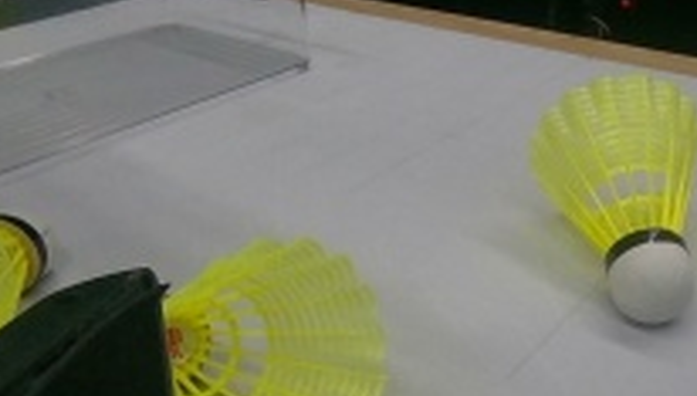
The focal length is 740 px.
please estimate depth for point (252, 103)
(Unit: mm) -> About 423 mm
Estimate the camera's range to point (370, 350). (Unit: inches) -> About 7.7 in
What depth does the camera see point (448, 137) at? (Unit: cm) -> About 36.7 cm
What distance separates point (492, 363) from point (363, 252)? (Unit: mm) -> About 78 mm
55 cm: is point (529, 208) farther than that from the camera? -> Nope
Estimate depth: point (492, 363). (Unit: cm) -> About 21.5 cm
